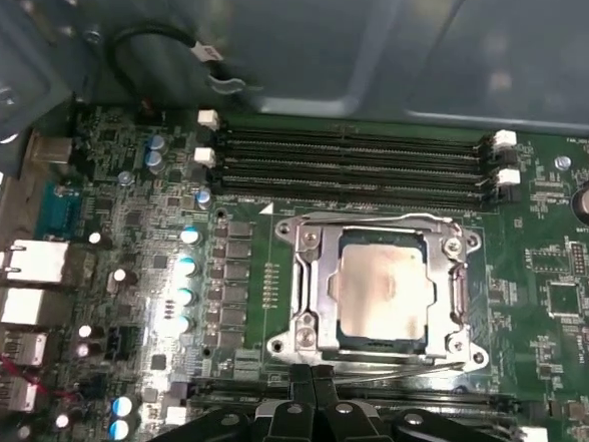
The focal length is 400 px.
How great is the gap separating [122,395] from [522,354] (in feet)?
0.609

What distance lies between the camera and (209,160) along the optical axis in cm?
18.6

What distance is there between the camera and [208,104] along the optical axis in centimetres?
21.0

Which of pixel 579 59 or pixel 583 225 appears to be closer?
pixel 579 59

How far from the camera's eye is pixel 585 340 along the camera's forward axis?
19.1cm

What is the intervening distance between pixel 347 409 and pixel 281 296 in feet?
0.264

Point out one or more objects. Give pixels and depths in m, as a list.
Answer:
- board (558,287): 0.197 m
- cover (313,287): 0.185 m

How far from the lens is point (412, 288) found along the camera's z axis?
0.185 metres

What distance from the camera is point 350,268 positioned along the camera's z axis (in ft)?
0.612

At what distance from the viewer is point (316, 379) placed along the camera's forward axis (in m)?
0.140

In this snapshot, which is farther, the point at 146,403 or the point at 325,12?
the point at 146,403

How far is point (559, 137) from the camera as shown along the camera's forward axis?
21.9 cm

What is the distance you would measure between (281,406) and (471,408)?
11.0cm

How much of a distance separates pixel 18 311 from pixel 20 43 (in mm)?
100

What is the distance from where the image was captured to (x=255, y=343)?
18.2 cm

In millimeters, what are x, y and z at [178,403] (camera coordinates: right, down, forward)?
(-47, 74, 158)

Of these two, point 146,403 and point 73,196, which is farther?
point 73,196

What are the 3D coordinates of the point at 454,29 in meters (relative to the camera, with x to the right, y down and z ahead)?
(0.061, -0.073, 0.153)
